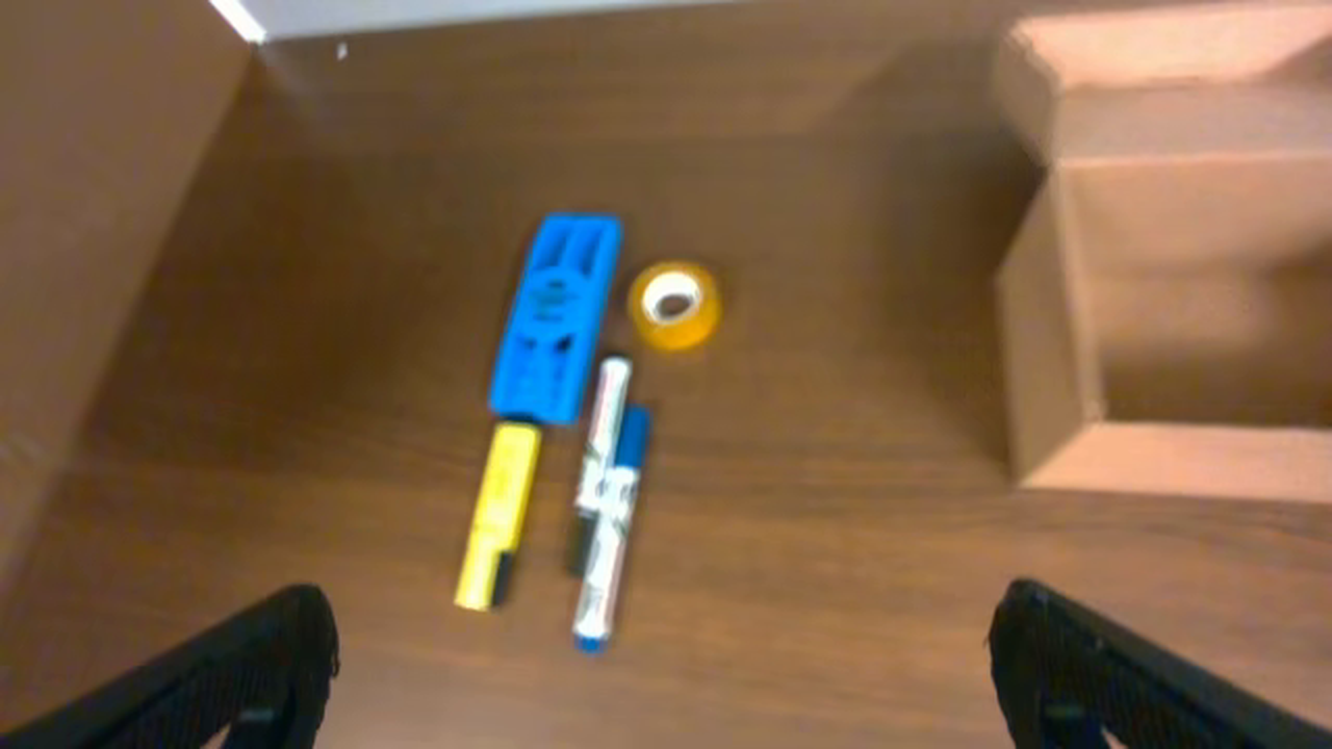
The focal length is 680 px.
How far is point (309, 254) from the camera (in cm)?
53.8
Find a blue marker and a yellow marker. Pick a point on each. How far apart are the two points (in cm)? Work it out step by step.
Blue marker: at (594, 621), depth ≈ 36.6 cm
Yellow marker: at (510, 465), depth ≈ 41.5 cm
Difference in the image plane ≈ 9.6 cm
Depth difference = 41.5 - 36.6 = 4.9 cm
Distance = √(difference in the image plane² + depth difference²) = √(9.6² + 4.9²) = 10.8 cm
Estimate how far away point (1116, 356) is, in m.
0.380
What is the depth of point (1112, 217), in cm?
35.5
